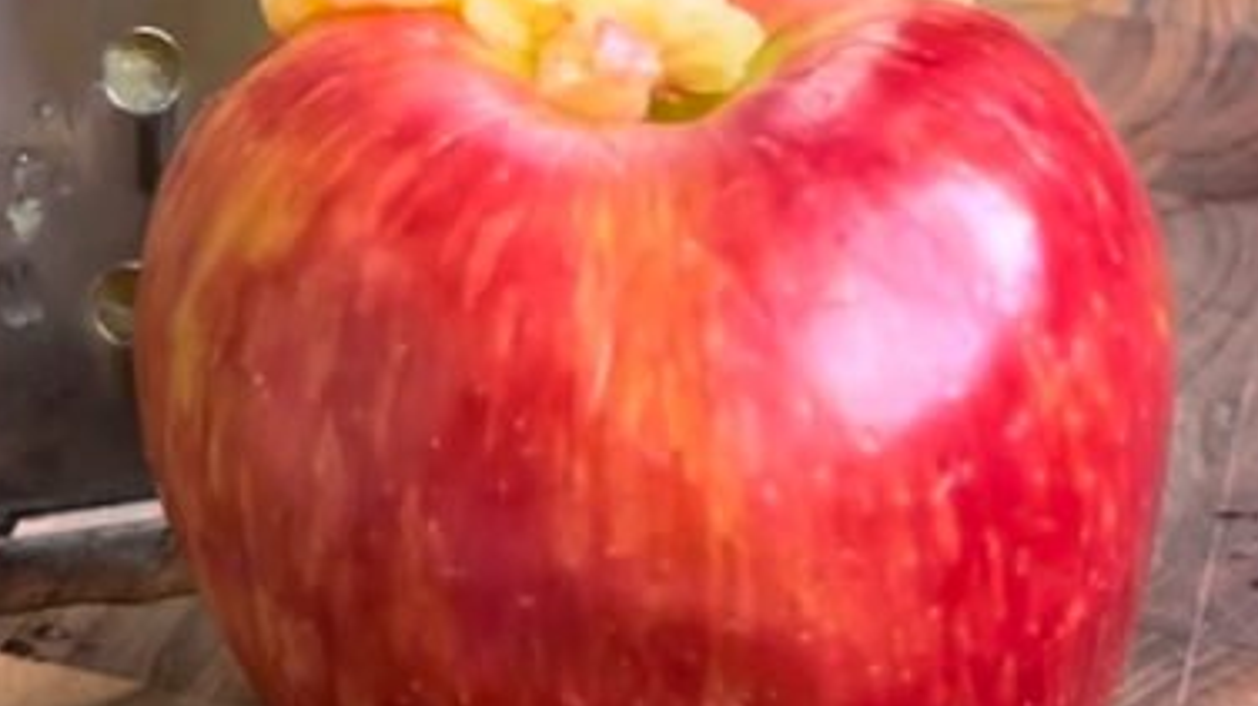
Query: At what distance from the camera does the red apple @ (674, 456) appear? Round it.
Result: 53 cm.
